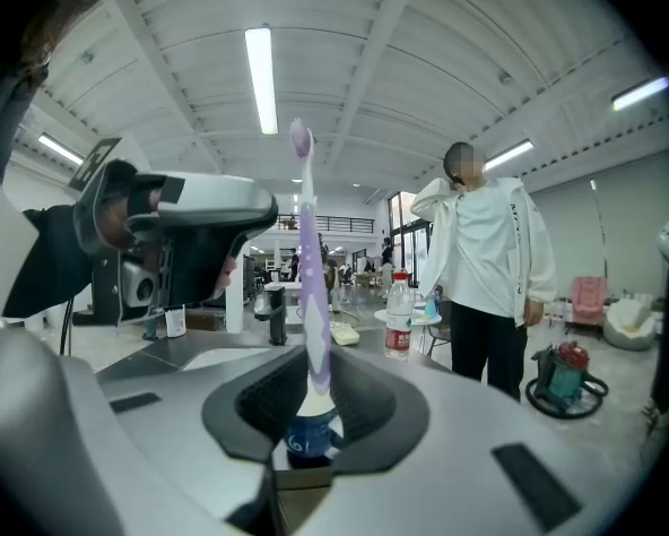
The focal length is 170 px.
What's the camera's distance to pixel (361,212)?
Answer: 5.34m
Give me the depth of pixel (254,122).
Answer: 1.60m
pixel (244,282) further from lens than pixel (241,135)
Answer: yes
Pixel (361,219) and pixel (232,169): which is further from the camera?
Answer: pixel (361,219)
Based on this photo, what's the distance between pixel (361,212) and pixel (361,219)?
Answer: 0.26m
